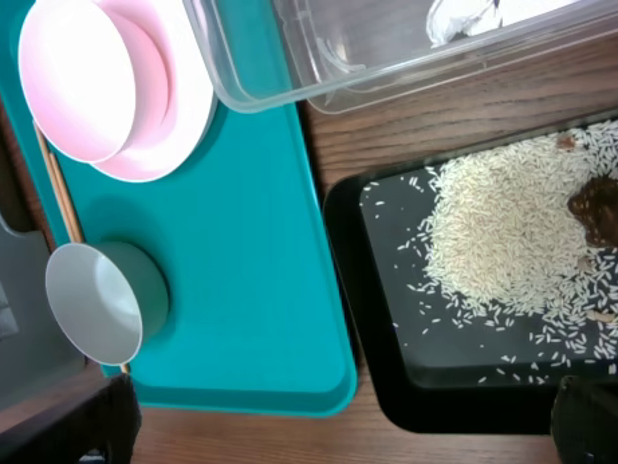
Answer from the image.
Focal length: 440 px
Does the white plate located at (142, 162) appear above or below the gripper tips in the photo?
Above.
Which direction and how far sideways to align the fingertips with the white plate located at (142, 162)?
Left by 171 mm.
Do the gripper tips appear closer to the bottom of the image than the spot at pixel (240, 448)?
No.
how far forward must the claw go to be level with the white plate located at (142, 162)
285 mm.
